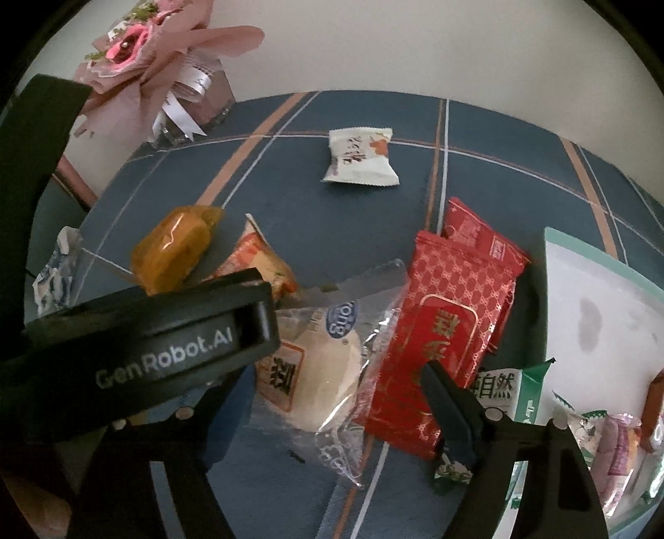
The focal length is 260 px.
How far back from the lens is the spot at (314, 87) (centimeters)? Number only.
31.7
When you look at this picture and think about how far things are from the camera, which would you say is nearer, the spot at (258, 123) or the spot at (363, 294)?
spot at (363, 294)
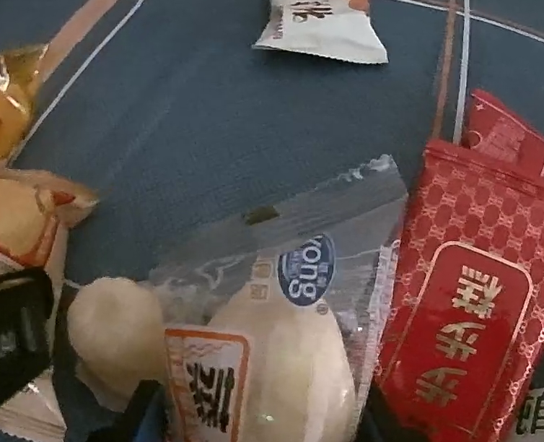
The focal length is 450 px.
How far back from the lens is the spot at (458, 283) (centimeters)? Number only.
11.8
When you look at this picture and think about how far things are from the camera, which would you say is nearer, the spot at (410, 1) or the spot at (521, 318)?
spot at (521, 318)
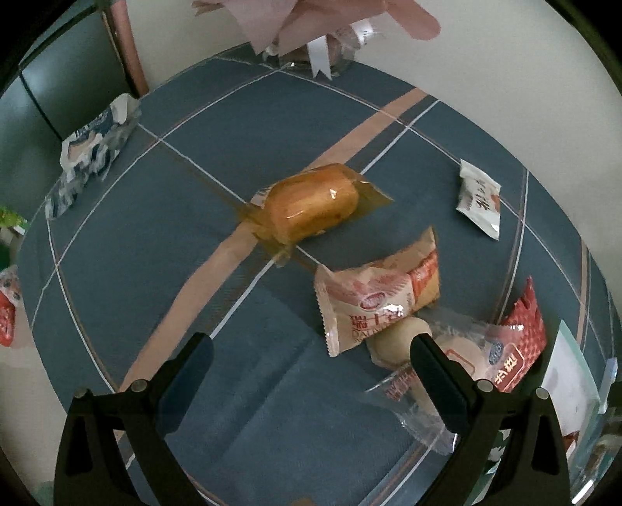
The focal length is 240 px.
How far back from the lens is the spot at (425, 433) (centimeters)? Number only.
13.9
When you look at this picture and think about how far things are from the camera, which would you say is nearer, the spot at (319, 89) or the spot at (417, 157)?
spot at (417, 157)
